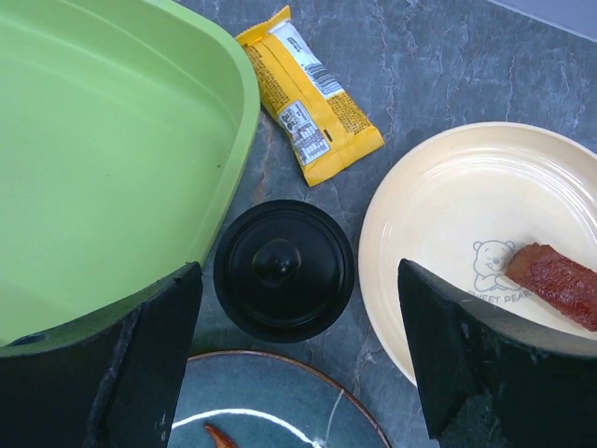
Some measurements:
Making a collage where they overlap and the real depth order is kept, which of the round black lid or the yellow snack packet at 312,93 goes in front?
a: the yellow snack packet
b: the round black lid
b: the round black lid

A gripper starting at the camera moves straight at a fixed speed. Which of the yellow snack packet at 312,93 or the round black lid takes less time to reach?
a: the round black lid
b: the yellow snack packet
a: the round black lid

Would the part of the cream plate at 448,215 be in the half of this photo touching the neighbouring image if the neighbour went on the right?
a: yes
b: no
a: yes

